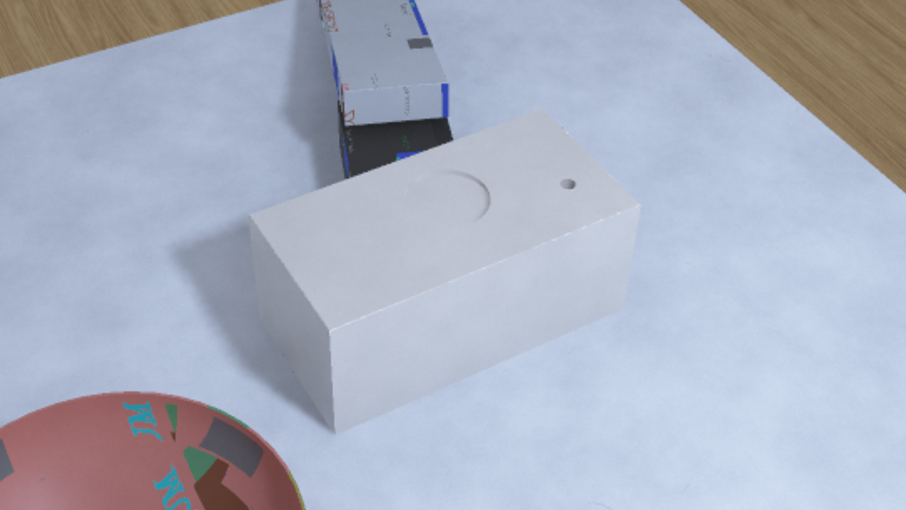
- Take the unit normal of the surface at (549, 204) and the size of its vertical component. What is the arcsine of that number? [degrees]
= 90
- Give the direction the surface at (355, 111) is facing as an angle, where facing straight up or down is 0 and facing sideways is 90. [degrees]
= 77
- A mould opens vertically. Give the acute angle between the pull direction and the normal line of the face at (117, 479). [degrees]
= 41
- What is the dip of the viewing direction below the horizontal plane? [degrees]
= 45
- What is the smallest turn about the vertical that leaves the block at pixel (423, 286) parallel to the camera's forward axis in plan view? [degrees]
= 58
